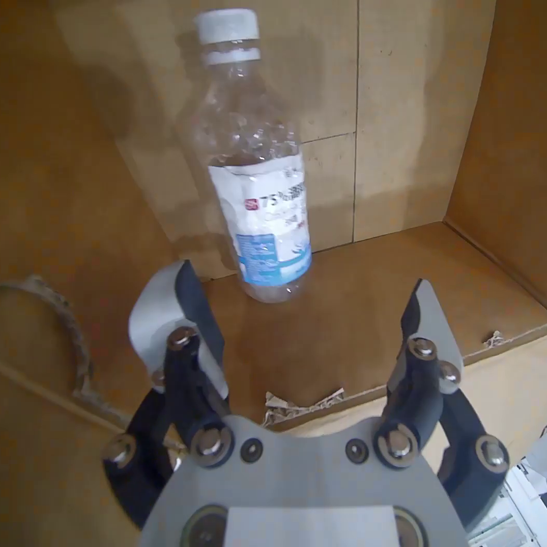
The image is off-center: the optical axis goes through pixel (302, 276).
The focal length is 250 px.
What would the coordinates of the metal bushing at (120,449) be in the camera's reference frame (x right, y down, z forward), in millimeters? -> [-56, 52, 70]
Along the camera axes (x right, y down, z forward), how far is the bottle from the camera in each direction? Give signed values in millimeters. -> [-33, -75, 137]
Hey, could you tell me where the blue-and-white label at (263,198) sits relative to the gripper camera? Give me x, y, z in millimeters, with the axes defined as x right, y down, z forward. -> [-26, -47, 151]
